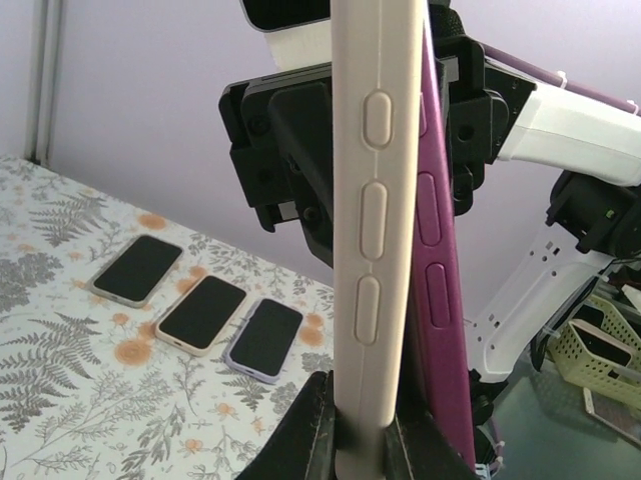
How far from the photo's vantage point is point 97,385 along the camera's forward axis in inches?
19.19

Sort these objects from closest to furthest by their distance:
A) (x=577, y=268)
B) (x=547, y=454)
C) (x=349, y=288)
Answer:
1. (x=349, y=288)
2. (x=577, y=268)
3. (x=547, y=454)

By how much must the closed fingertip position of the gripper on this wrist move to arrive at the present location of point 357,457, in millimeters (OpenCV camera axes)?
(-3, 2, -23)

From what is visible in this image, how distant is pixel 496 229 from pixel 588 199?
15.20 inches

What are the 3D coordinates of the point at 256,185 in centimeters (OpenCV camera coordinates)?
(-2.5, -2.2, 17.9)

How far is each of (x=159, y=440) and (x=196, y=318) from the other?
0.18m

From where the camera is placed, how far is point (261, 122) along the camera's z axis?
0.16 m

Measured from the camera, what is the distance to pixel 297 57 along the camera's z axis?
0.557 ft

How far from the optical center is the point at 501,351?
0.48m

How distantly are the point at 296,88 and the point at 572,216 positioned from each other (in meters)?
0.37

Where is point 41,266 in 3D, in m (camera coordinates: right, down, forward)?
(-0.367, 0.035, 0.597)

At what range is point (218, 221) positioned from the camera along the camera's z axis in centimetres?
83.7

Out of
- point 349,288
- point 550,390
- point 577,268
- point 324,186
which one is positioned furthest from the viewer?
point 550,390

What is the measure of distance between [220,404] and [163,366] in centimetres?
8.4

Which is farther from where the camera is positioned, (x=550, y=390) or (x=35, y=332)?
(x=550, y=390)

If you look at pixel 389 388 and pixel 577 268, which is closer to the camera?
pixel 389 388

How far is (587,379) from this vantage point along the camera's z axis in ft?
2.63

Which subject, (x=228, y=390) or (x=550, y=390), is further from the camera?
(x=550, y=390)

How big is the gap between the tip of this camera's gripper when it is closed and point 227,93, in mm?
121

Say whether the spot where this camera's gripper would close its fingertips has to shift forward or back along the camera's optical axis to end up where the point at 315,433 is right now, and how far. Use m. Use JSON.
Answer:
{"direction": "back", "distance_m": 0.030}

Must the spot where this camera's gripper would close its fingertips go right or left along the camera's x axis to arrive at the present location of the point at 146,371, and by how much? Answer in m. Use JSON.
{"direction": "left", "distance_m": 0.211}

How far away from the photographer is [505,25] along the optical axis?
0.62 metres

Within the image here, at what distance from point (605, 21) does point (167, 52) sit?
669 millimetres

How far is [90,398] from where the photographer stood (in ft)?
1.55

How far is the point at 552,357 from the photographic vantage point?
2.813 feet

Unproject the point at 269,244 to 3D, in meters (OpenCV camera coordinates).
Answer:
(-0.095, 0.008, 0.841)

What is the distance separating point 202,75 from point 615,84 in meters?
0.65
